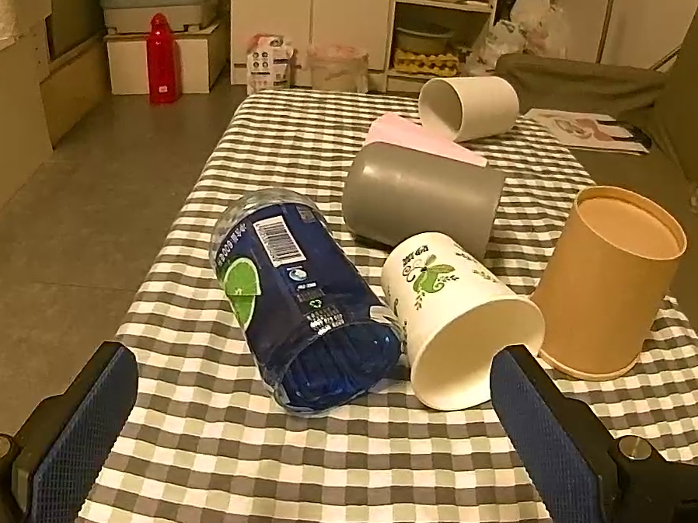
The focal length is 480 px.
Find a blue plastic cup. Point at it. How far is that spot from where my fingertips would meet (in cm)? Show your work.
Where the fingertips would meet: pixel (311, 343), depth ≈ 13.1 cm
Blue plastic cup: pixel (303, 300), depth ≈ 20.3 cm
Ahead = object depth - fingertip depth = 20.3 - 13.1 = 7.2 cm
Right of the fingertips ≈ -0.3 cm
Down from the fingertips ≈ 0.0 cm
Total distance = √(ahead² + right² + down²) = √(7.2² + (-0.3)² + 0.0²) = 7.2 cm
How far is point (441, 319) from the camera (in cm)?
20.2
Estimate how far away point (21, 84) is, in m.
1.281
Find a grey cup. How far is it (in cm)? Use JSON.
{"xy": [420, 203], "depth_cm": 29.9}
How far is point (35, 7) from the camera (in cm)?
122.2
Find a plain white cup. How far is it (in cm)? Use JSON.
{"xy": [466, 106], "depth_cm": 46.1}
